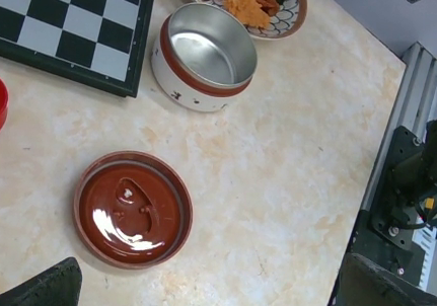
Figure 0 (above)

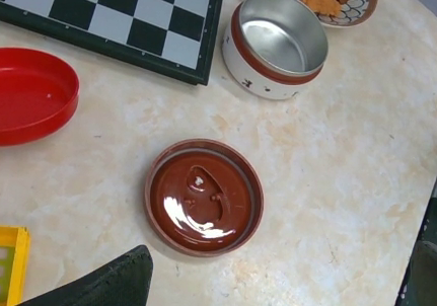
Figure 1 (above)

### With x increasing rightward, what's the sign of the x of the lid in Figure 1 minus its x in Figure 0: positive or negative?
Positive

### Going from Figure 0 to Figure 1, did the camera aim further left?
Yes

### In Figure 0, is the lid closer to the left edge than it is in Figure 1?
Yes

